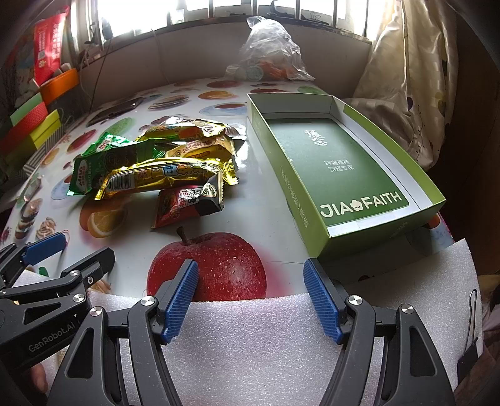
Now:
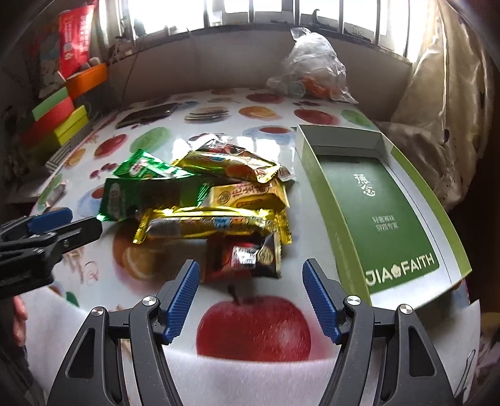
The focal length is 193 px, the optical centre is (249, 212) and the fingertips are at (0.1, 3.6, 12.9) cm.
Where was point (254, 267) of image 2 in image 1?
[197, 201]
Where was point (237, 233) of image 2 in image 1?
[184, 178]
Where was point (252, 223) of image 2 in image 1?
[196, 167]
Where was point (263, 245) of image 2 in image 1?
[206, 182]
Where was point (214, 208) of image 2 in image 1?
[163, 159]
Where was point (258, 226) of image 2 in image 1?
[202, 168]
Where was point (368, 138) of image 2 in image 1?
[319, 102]
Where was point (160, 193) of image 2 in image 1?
[120, 158]
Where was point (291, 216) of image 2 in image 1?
[239, 165]
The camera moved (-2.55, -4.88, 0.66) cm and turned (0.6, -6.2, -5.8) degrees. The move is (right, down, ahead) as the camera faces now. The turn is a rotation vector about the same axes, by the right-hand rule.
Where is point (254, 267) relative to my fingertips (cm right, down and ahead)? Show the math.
In image 1: (197, 201)
Lens distortion: small
Without the rotation = (197, 201) rotated by (-0.6, 6.2, 5.8) degrees = (220, 199)
Shift in y = 199 - 267 = -68 px
Pixels from centre = 199 - 212 = -13 px
Depth = (focal length × move down - pixels from centre × move ahead) / shift = (193 × (-4.88) - (-13) × 0.66) / (-68) = (-941.84 - (-8.58)) / (-68) = -933.26 / (-68) = 13.7 cm
Right of the camera = (x - centre x) × depth / focal length = (254 - 249) × 13.7 / 193 = 0.4 cm
Down from the camera = (y - centre y) × depth / focal length = (267 - 212) × 13.7 / 193 = 3.9 cm
Offset = (right, down, depth) - fingertips = (0.4, 3.9, 13.7) - (0.1, 3.6, 12.9) = (0.3, 0.3, 0.8) cm
Would closing now pinch that exact spot? maybe
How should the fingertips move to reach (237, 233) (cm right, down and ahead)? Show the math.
In image 1: (184, 178)
Lens distortion: small
Without the rotation = (184, 178) rotated by (-0.6, 6.2, 5.8) degrees = (210, 176)
Shift in y = 176 - 233 = -57 px
Pixels from centre = 176 - 212 = -36 px
Depth = (focal length × move down - pixels from centre × move ahead) / shift = (193 × (-4.88) - (-36) × 0.66) / (-57) = (-941.84 - (-23.76)) / (-57) = -918.08 / (-57) = 16.1 cm
Right of the camera = (x - centre x) × depth / focal length = (237 - 249) × 16.1 / 193 = -1.0 cm
Down from the camera = (y - centre y) × depth / focal length = (233 - 212) × 16.1 / 193 = 1.8 cm
Offset = (right, down, depth) - fingertips = (-1.0, 1.8, 16.1) - (0.1, 3.6, 12.9) = (-1.1, -1.8, 3.2) cm
Would closing now pinch that exact spot? no
